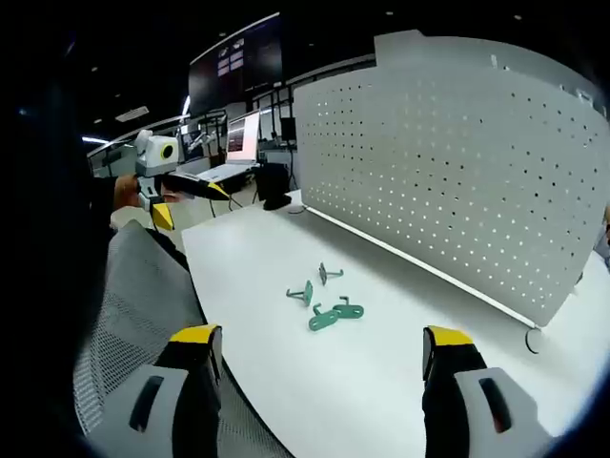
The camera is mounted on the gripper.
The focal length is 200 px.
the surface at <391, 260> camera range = 38.6 centimeters
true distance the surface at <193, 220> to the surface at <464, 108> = 311.7 centimeters
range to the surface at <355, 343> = 23.5 centimeters
